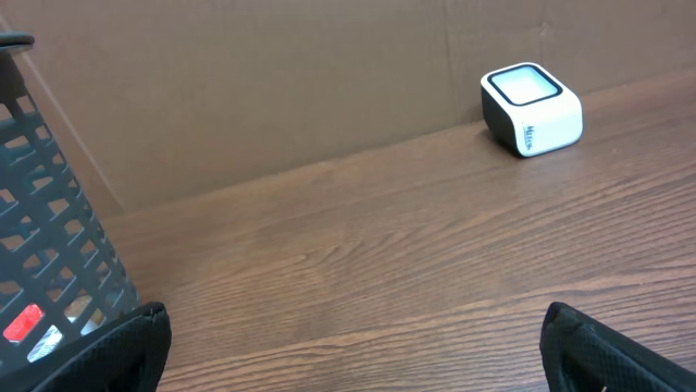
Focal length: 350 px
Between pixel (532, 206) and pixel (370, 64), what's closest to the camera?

pixel (532, 206)

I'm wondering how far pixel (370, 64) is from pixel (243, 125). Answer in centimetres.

24.1 centimetres

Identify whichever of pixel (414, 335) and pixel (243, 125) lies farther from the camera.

pixel (243, 125)

